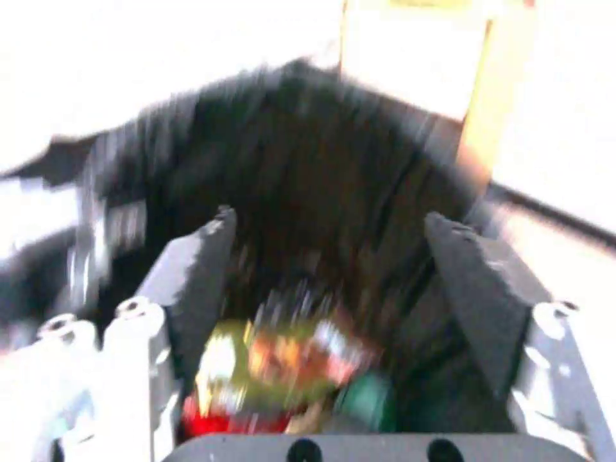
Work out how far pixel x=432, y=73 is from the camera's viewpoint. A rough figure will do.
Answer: Approx. 72 centimeters.
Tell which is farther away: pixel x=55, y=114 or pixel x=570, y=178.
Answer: Pixel x=570, y=178.
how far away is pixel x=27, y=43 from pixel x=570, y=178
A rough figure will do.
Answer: Approx. 122 centimeters.
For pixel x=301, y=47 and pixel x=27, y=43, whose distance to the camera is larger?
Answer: Pixel x=301, y=47.
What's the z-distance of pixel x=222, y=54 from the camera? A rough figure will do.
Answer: Approx. 68 centimeters.
